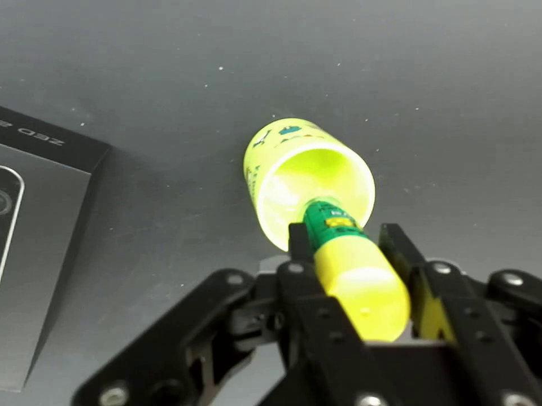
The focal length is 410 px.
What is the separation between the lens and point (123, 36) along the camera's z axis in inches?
12.63

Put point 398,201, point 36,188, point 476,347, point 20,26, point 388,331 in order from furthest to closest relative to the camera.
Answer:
point 398,201 → point 20,26 → point 36,188 → point 388,331 → point 476,347

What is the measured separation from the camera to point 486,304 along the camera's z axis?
0.330 feet

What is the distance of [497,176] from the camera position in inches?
16.89

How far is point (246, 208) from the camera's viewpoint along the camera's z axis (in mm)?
393

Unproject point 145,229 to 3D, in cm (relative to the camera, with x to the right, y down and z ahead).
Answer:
(-11.6, 2.5, 38.4)

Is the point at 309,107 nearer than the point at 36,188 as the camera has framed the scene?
No

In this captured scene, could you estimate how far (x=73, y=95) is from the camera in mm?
330

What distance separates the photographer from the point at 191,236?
15.51 inches

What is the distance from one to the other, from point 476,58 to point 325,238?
31.1 cm

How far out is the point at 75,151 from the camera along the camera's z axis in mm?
303

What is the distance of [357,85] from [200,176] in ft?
0.53

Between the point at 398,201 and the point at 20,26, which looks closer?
the point at 20,26

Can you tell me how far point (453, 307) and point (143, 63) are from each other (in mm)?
305

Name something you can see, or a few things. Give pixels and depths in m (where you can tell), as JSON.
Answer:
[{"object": "stick", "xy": [357, 270], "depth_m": 0.133}, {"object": "mug", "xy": [276, 141]}]

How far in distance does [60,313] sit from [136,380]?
36.8 centimetres

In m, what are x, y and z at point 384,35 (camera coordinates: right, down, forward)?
(0.097, -0.144, 0.355)

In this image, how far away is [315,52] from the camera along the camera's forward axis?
35.0 centimetres
